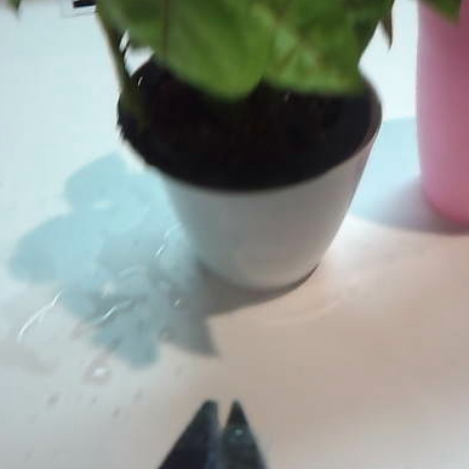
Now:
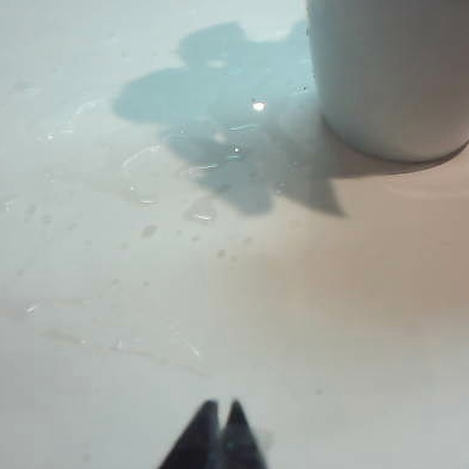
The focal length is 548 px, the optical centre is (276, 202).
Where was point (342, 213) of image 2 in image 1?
[217, 353]
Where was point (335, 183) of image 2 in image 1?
[210, 322]
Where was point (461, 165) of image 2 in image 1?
[312, 287]
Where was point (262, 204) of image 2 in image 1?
[150, 354]
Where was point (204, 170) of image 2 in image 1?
[97, 325]
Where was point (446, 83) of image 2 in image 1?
[284, 250]
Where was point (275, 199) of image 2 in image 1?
[161, 347]
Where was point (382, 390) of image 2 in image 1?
out of view
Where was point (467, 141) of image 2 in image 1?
[316, 264]
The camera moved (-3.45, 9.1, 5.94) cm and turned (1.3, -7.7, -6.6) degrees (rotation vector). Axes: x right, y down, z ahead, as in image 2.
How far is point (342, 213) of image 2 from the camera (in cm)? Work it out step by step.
Same point in image 1: (217, 353)
Lens distortion: small
With the camera's turn undone = (217, 353) rotated by (-1.3, 7.7, 6.6) degrees = (273, 362)
Parallax in y = 362 − 213 = 149 px
Pixels from centre = 362 − 202 = 160 px
Depth = (focal length × move down − pixels from centre × move ahead) ÷ parallax = (548 × 9.1 − 160 × 5.94) ÷ 149 = (4986.8 − 950.4) ÷ 149 = 4036.4 ÷ 149 = 27.1 cm
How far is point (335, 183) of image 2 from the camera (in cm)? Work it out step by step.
Same point in image 1: (210, 322)
Lens distortion: small
With the camera's turn undone = (210, 322) rotated by (-1.3, 7.7, 6.6) degrees = (270, 330)
Parallax in y = 330 − 183 = 147 px
Pixels from centre = 330 − 202 = 128 px
Depth = (focal length × move down − pixels from centre × move ahead) ÷ parallax = (548 × 9.1 − 128 × 5.94) ÷ 147 = (4986.8 − 760.32) ÷ 147 = 4226.48 ÷ 147 = 28.8 cm
